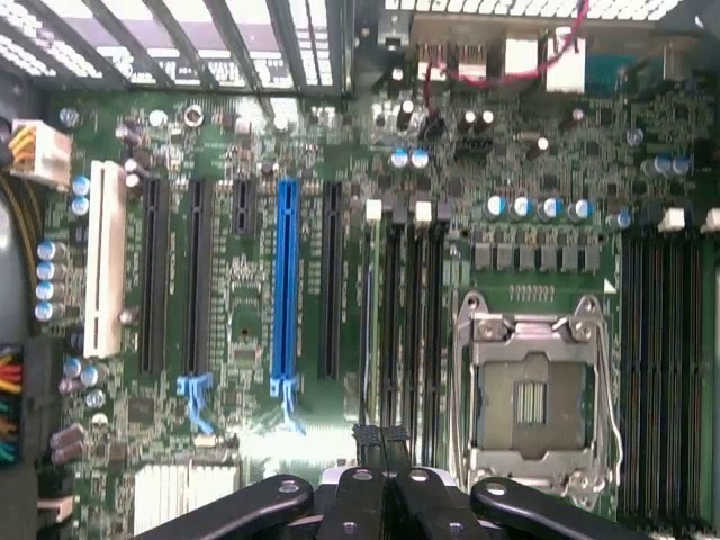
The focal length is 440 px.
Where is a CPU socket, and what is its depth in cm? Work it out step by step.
Position in the image: (538, 399)
Edges: (452, 397), (611, 403)
Span in the image = √((611 − 452)² + (403 − 397)²) = 159 px
Physical span ≈ 7.7 cm
Distance from the camera = focal length × physical span ÷ span in the image = 440 × 7.7 ÷ 159 = 21.3 cm
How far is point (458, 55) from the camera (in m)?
0.198
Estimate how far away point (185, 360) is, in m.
0.204
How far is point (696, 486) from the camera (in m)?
0.209
